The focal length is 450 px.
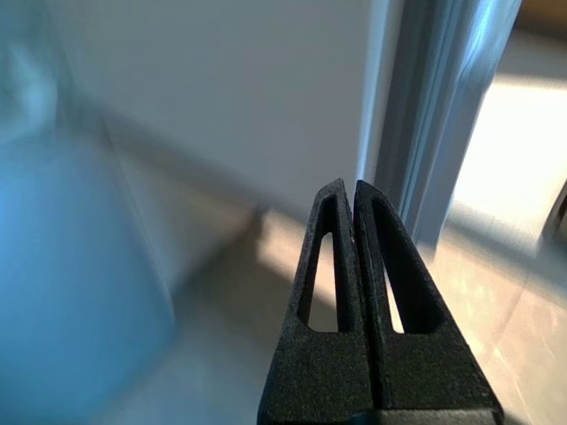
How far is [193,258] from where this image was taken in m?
1.310

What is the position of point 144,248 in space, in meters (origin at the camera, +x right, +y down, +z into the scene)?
(-0.296, 0.076, 0.982)

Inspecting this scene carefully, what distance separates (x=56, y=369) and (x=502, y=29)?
3.235 feet

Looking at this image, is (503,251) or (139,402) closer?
(503,251)

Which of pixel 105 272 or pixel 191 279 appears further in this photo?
pixel 191 279

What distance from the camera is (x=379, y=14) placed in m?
0.249

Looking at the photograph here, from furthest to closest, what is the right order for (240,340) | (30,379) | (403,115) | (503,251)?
(240,340)
(30,379)
(503,251)
(403,115)

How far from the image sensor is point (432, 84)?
0.265 m

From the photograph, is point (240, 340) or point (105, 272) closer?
point (105, 272)

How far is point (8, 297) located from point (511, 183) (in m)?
0.773

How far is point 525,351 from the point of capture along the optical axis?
3.965 feet

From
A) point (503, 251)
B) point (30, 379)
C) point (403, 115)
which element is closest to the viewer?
point (403, 115)

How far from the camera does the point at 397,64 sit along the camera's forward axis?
26.7 cm

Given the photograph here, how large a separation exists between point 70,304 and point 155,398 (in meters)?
0.409

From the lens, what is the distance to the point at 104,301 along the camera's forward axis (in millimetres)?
956

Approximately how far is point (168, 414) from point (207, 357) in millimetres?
166

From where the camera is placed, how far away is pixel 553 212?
0.404m

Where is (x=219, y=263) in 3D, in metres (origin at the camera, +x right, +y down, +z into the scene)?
(-0.202, 0.160, 1.436)

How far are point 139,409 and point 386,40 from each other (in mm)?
1136

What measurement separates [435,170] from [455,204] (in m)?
0.104

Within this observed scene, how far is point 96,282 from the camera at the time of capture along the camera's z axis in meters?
0.911

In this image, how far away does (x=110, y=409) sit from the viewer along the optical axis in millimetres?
1138

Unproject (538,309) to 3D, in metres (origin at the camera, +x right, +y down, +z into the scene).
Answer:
(0.755, 0.289, 1.293)
